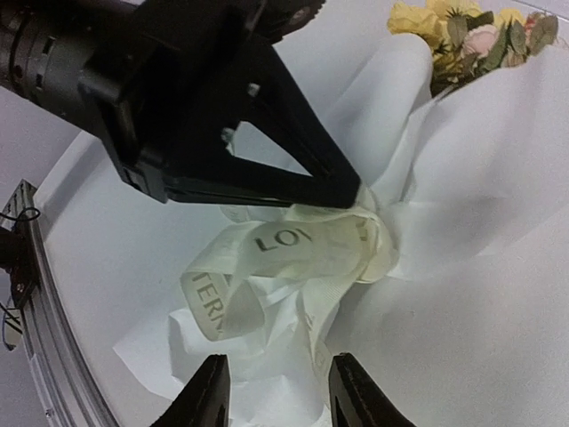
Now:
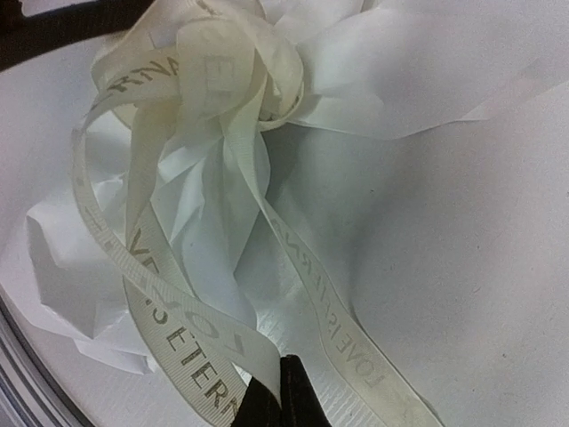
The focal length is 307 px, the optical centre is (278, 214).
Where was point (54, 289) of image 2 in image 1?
[183, 367]
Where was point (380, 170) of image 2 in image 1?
[420, 299]
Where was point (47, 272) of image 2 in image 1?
[179, 355]
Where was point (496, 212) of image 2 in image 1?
[510, 324]
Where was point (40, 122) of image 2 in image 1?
[147, 232]
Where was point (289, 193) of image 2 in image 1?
[353, 316]
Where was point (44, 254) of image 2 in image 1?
[178, 343]
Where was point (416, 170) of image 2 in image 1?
[447, 297]
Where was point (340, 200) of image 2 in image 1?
[389, 322]
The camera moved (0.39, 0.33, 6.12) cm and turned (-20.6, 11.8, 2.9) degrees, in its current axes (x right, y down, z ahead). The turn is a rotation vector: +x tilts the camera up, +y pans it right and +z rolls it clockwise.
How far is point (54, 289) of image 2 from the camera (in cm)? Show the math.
In image 1: (183, 367)
Lens distortion: too large to triangulate
Depth by eye ≈ 9.0 cm
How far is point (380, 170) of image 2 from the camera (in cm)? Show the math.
In image 1: (420, 299)
Lens distortion: too large to triangulate
Depth by eye ≈ 14.7 cm
